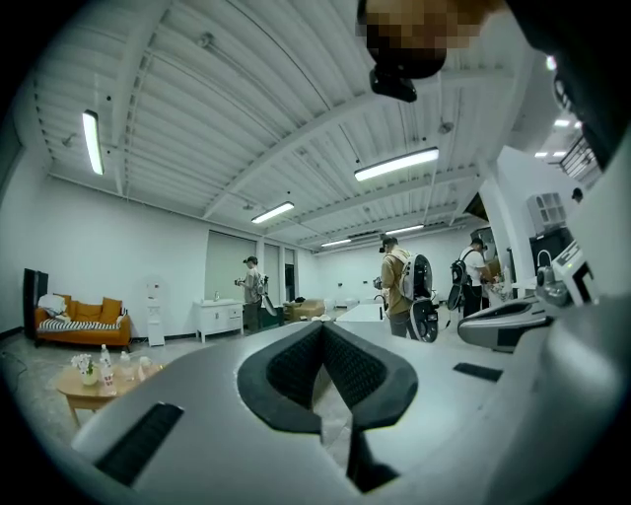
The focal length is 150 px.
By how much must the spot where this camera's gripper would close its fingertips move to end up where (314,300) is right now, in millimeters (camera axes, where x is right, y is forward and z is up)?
(-169, 4228, -1478)

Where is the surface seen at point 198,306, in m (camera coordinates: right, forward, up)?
(-2.410, 2.394, -1.136)

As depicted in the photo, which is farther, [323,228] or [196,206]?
[323,228]

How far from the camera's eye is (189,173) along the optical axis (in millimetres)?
1778

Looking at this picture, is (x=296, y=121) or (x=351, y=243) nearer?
(x=296, y=121)

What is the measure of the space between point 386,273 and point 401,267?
16.0cm

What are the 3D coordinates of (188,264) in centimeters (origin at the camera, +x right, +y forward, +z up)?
(-284.1, 262.8, -33.5)

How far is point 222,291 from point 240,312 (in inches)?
29.47

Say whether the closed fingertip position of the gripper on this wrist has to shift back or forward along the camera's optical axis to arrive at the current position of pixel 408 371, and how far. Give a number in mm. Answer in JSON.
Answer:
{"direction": "back", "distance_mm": 63}

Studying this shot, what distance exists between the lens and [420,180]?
231.5cm

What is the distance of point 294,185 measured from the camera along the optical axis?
253.7 centimetres

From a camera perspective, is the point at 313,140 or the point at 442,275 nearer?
the point at 313,140

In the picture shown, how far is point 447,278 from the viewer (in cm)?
403.2

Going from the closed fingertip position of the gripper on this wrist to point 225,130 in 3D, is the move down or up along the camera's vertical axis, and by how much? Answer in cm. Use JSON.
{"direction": "up", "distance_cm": 144.7}

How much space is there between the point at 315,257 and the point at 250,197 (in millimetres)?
3747

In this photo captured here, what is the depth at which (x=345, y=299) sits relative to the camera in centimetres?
532.1

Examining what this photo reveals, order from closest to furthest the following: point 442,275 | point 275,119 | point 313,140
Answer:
point 275,119, point 313,140, point 442,275

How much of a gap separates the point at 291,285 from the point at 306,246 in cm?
157.7

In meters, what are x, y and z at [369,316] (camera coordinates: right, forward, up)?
(0.785, 2.172, -1.053)

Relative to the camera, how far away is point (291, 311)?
13.445 ft

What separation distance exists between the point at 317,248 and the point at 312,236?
0.632 meters

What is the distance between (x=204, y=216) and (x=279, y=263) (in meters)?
2.844

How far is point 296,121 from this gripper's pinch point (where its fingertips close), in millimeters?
1954

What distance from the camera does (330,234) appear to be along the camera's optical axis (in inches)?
197.03

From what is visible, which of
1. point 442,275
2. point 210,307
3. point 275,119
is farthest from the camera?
point 442,275

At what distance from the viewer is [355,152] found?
6.045ft

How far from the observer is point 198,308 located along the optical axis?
239.1 centimetres
